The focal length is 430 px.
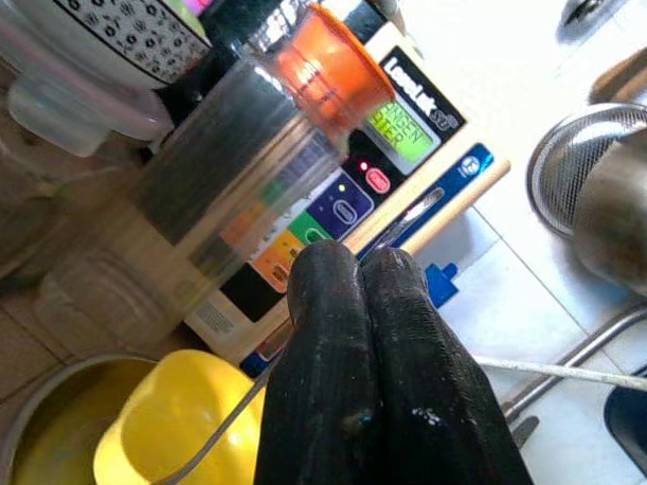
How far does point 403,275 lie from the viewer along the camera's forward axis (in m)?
0.086

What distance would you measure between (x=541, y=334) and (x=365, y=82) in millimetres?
422

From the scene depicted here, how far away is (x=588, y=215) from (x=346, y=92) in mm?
322

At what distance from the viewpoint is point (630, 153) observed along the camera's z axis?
412mm

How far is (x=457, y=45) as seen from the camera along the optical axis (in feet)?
1.557

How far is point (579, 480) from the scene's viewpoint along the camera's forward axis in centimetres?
55.2

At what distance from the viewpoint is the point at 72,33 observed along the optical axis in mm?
178

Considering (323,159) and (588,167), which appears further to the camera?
(588,167)

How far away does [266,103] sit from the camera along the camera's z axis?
238 millimetres

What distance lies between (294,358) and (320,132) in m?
0.196

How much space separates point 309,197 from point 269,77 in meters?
0.100

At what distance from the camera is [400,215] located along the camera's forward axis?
313mm

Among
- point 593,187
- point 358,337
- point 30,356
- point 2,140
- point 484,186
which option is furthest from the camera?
point 593,187

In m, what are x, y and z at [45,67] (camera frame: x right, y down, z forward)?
(-0.114, -0.072, 0.177)

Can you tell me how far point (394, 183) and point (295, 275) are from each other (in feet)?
0.751

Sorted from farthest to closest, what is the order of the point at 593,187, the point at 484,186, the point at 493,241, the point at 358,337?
the point at 493,241 → the point at 593,187 → the point at 484,186 → the point at 358,337

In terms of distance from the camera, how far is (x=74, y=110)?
0.612 feet

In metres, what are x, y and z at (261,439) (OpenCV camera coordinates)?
(-0.009, 0.028, 0.061)

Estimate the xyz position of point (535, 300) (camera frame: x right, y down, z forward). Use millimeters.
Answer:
(255, 70, 511)

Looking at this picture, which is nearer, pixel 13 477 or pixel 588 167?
pixel 13 477

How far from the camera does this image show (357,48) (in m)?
0.227
